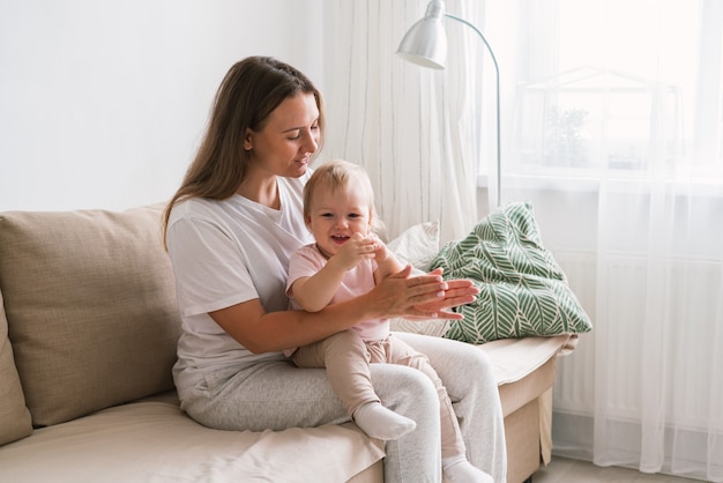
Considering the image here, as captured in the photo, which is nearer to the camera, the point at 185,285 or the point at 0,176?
the point at 185,285

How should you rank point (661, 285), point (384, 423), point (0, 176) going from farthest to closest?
point (661, 285), point (0, 176), point (384, 423)

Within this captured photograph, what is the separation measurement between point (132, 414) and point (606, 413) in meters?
1.70

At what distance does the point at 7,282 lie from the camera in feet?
6.40

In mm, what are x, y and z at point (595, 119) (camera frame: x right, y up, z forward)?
(784, 408, 3045)

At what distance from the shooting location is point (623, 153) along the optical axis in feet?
9.85

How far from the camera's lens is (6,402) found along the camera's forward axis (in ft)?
6.06

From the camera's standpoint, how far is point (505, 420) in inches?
101

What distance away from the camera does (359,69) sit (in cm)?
339

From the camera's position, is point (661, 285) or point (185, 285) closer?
point (185, 285)

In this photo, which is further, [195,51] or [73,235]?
[195,51]

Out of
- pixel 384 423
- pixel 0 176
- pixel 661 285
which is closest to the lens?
pixel 384 423

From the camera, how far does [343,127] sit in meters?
3.43

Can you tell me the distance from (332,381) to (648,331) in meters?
1.47

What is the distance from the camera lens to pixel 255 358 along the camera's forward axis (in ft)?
6.56

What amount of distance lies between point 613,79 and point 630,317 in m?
0.79

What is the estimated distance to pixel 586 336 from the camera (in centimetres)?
310

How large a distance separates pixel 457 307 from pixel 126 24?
1.28 m

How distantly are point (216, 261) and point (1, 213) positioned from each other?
0.50 meters

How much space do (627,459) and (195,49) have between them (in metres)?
1.98

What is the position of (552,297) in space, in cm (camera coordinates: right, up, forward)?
(56, -16, 265)

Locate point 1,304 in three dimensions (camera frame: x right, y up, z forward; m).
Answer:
(-0.76, -0.13, 1.93)

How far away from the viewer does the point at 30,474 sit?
1661mm
